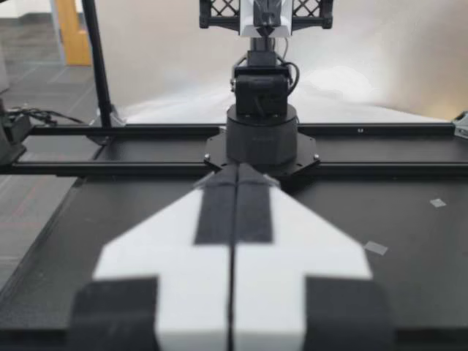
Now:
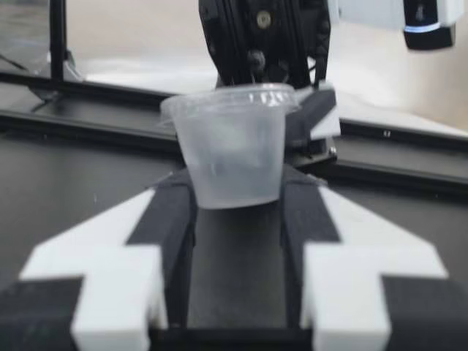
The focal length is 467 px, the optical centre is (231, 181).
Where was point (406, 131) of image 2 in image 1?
[375, 126]
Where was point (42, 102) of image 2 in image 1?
[99, 147]
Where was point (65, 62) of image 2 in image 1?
[111, 113]
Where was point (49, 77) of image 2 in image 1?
[100, 126]
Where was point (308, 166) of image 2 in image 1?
[300, 171]
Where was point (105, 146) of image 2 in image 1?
[158, 178]
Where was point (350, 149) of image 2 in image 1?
[333, 148]
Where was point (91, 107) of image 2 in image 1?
[137, 146]
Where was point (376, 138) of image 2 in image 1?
[352, 135]
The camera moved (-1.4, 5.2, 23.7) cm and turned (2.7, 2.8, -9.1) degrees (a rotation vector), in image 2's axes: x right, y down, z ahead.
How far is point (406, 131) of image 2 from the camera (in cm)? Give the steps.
Same point in image 1: (375, 126)
Lens distortion: small
Without the rotation = (375, 126) rotated by (-2.7, -2.8, 9.1) degrees = (355, 170)
Shift in x = 355 - 406 = -51 px
Pixels from centre = 355 - 231 = 124 px
Depth = (focal length * move right - pixels from centre * move ahead) / shift = (467 * (-1.4) - 124 * 23.7) / (-51) = (-653.8 - 2938.8) / (-51) = -3592.6 / (-51) = 70.4 cm
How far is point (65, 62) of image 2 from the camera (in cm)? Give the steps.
Same point in image 1: (111, 113)
Lens distortion: small
Without the rotation = (111, 113) rotated by (-2.7, -2.8, 9.1) degrees = (98, 114)
Shift in y = 114 - 62 = 52 px
Pixels from centre = 114 - 181 = -67 px
Depth = (focal length * move down - pixels from centre * move ahead) / shift = (467 * 5.2 - (-67) * 23.7) / 52 = (2428.4 - (-1587.9)) / 52 = 4016.3 / 52 = 77.2 cm
